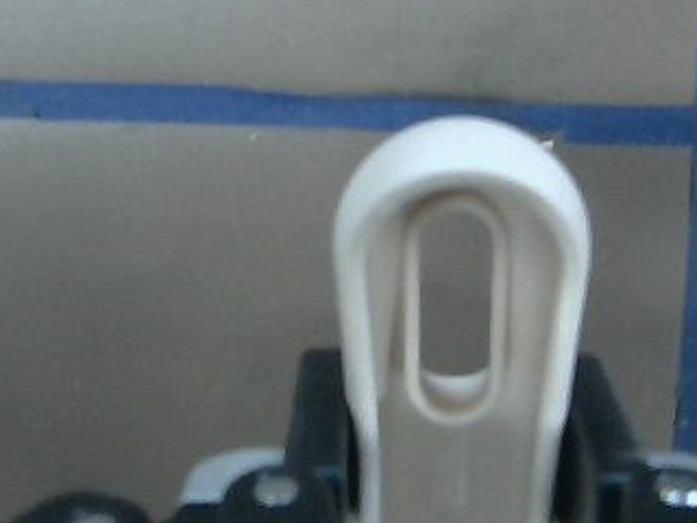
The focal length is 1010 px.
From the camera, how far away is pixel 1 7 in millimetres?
252

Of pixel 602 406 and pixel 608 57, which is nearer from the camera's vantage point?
pixel 602 406

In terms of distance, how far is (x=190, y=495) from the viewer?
117mm

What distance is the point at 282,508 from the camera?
106mm

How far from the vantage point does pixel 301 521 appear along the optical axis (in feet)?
0.34

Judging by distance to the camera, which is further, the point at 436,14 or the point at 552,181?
the point at 436,14

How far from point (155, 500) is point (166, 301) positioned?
56 mm

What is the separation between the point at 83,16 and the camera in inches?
9.86

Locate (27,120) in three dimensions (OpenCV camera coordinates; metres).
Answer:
(-0.082, -0.036, 0.258)

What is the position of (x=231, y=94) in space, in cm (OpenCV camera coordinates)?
(-2.9, -4.2, 25.1)

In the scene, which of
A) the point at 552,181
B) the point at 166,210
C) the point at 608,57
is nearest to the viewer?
the point at 552,181

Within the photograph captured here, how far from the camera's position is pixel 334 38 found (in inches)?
9.67

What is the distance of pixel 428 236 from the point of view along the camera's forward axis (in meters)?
0.25

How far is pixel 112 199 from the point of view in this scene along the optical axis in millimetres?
261

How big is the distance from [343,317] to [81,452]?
0.17 m

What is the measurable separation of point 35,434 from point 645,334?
163 millimetres

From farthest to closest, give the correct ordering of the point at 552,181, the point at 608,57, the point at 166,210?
1. the point at 166,210
2. the point at 608,57
3. the point at 552,181

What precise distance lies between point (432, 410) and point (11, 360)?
15.9cm

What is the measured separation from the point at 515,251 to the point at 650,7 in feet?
0.41

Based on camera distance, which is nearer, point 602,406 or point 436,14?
point 602,406

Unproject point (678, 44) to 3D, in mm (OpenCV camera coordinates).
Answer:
(80, -52, 238)

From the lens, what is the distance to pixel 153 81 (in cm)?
25.3

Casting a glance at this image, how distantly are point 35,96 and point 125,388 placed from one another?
8.0 cm
